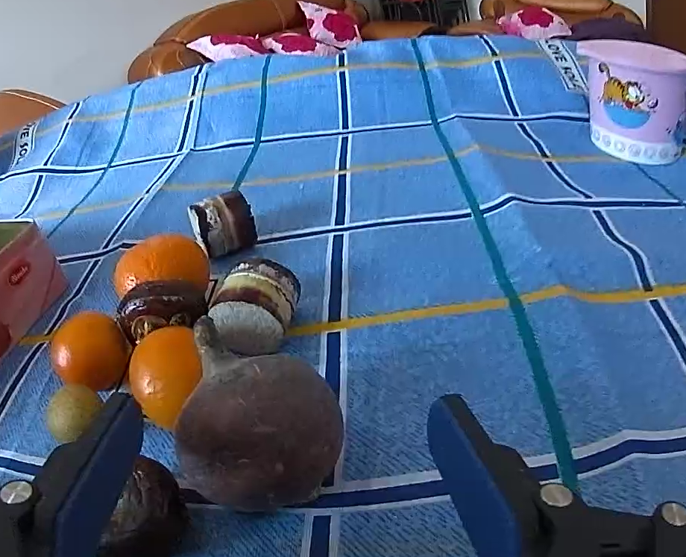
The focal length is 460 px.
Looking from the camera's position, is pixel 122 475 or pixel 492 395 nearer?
pixel 122 475

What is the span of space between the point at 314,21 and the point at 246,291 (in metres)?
3.084

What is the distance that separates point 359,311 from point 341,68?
299 millimetres

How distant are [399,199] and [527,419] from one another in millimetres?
168

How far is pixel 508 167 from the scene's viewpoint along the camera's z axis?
0.288 meters

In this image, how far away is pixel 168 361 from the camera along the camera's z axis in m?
0.150

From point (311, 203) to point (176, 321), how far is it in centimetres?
14.3

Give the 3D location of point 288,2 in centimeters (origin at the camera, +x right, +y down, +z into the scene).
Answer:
(-32.3, -193.4, 277.8)

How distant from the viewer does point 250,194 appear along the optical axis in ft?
1.029

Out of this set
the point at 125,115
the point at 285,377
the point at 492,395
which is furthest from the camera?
the point at 125,115

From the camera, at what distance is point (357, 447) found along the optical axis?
0.148m

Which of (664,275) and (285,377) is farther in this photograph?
(664,275)

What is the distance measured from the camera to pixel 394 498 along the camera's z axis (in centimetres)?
13.0

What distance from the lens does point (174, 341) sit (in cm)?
15.6

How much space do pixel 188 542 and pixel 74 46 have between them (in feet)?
8.763

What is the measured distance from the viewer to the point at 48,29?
1.795 metres

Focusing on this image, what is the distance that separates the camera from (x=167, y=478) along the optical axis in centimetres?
12.1

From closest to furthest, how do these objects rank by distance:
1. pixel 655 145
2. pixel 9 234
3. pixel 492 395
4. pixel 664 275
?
pixel 492 395, pixel 664 275, pixel 9 234, pixel 655 145

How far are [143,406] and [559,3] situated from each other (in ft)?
12.739

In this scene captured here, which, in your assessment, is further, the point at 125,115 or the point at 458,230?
the point at 125,115

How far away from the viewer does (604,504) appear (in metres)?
0.111

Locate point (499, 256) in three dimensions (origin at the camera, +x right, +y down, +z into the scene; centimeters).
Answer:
(7.7, -1.0, 21.5)

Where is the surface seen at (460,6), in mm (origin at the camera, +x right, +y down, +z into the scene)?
(1109, -2374, 3442)
